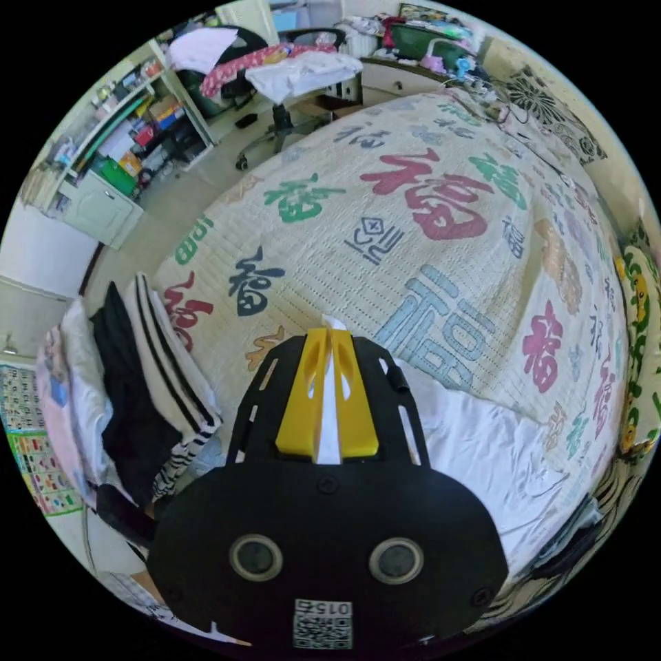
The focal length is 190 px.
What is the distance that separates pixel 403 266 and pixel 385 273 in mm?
27

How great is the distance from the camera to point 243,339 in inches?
9.53

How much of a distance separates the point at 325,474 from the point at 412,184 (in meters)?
0.392

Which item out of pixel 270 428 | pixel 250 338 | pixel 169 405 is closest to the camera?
pixel 270 428

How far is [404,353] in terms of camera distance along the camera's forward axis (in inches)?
8.72

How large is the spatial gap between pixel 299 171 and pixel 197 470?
0.545 m

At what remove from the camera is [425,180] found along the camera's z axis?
258 mm

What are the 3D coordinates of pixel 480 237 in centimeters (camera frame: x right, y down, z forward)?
(24.3, -15.2, 22.8)

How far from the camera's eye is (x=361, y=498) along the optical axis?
0.040 metres

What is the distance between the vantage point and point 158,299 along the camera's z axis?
0.793ft

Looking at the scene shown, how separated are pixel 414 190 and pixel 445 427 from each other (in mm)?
362

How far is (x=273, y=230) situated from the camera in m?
0.259

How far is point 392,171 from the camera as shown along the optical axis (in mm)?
267

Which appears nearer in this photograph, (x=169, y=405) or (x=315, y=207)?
(x=169, y=405)

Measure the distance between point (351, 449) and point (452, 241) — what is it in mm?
303

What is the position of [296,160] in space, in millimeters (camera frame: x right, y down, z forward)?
(-63, -346, 291)

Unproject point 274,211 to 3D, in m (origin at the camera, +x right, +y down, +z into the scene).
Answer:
(-0.085, -0.193, 0.264)

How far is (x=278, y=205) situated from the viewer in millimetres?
266

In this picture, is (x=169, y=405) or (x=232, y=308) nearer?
(x=169, y=405)

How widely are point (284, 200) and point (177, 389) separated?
31.0cm

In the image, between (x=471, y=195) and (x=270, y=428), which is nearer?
(x=270, y=428)

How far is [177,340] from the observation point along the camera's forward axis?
0.771 feet

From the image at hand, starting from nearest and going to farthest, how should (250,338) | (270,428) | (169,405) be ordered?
(270,428)
(169,405)
(250,338)
